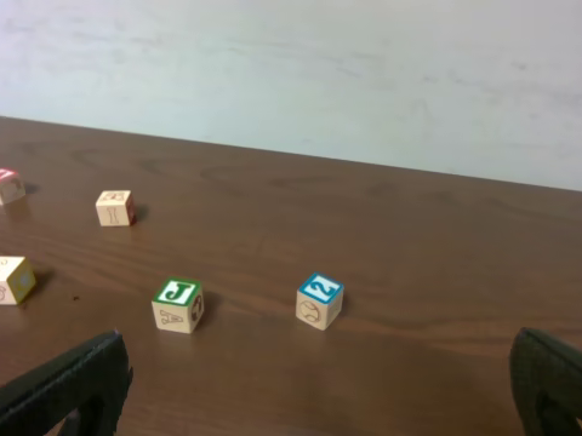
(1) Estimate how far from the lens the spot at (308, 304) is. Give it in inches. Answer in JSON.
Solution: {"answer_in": 12.8}
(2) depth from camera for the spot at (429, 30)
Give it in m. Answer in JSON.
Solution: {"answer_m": 0.528}
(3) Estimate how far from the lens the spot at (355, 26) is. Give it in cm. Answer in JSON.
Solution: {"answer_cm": 54.9}
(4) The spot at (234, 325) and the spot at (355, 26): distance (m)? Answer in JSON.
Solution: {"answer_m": 0.444}
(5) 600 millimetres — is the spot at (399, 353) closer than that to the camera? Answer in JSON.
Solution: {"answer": true}
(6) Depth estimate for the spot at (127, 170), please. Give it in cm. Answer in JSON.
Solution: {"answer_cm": 56.2}
